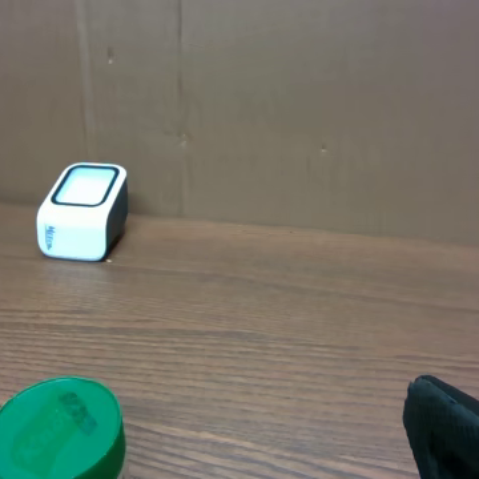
(1) In this image, is the green lid at (55, 438) less than 20 cm from the tips of the fingers? Answer in JSON.
Solution: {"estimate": true}
